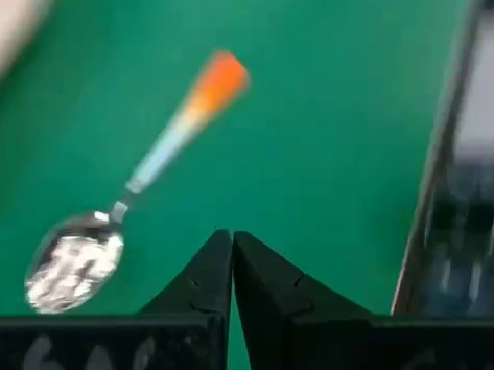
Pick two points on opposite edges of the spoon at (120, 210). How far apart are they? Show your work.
True span ≈ 17.3 cm
Edge pixels: (30, 307), (248, 75)
Apparent span = √((248 - 30)² + (307 - 75)²) = 318 px
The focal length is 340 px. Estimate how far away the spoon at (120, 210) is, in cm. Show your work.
Depth = focal length · true span / apparent span = 340 · 17.3 / 318 = 18.5 cm
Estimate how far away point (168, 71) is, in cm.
19.0
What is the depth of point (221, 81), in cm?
20.4
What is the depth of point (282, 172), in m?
0.22
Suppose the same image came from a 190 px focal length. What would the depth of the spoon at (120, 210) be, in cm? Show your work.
Depth = focal length · true span / apparent span = 190 · 17.3 / 318 = 10.3 cm
